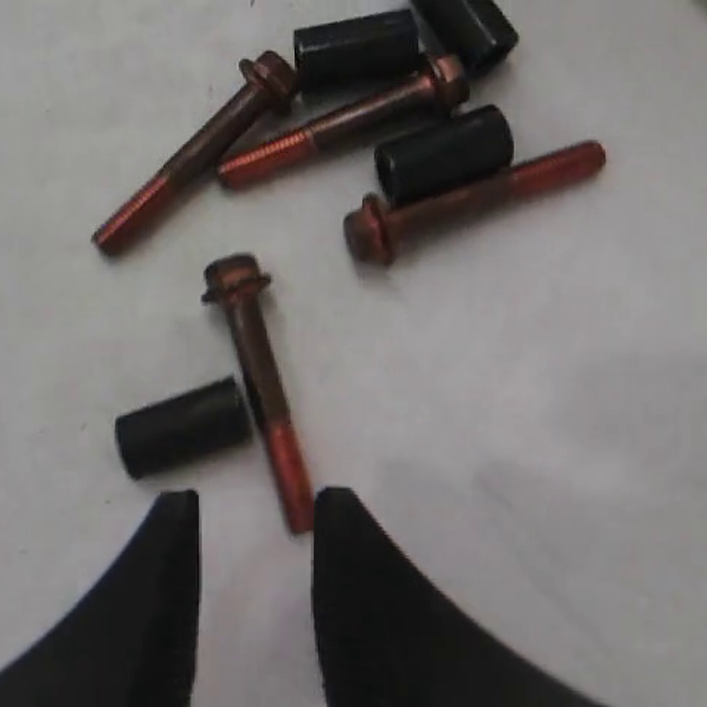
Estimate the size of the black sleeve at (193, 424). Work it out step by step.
Real span ≈ 3.5 cm
Edge pixels: (119, 452), (245, 406)
Span in the image = sqrt((245 - 119)^2 + (452 - 406)^2) = 134 px
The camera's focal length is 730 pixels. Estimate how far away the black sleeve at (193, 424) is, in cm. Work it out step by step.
Depth = focal length * real span / span in the image = 730 * 3.5 / 134 = 19.1 cm
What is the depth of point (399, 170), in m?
0.20
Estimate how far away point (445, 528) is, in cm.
19.5
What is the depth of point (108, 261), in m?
0.21
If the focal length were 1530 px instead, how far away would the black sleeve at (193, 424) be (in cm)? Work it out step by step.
Depth = focal length * real span / span in the image = 1530 * 3.5 / 134 = 40.0 cm
